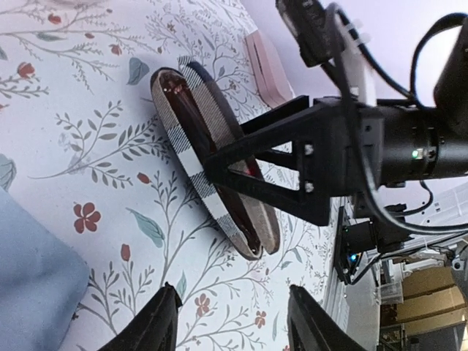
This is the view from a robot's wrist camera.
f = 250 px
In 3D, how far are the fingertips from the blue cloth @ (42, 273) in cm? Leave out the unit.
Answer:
8.7
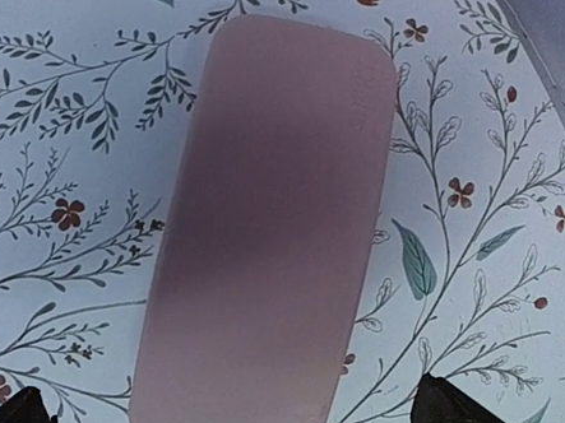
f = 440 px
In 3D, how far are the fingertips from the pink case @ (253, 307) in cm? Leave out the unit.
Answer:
4.7
